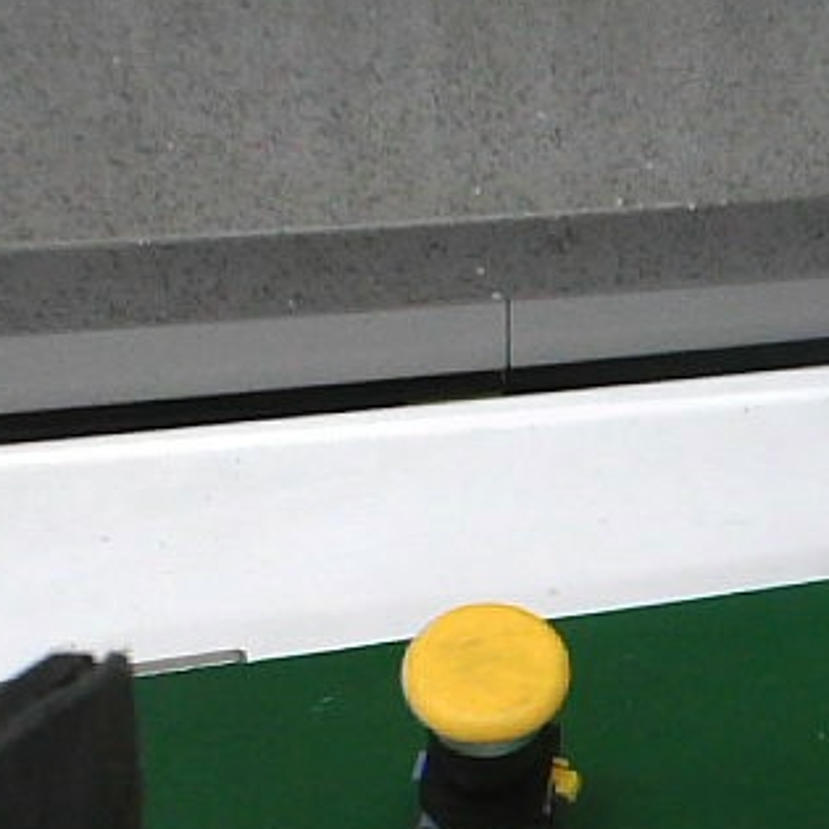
What's the minimum gripper opening that fits around the yellow button at x=488, y=672? Use a full sentence. -> From the image, the width of the yellow button at x=488, y=672 is estimated at 4 centimetres.
camera to the yellow button at x=488, y=672 distance pls
Use a full sentence. -> Seen from the camera, the yellow button at x=488, y=672 lies at a depth of 29 centimetres.
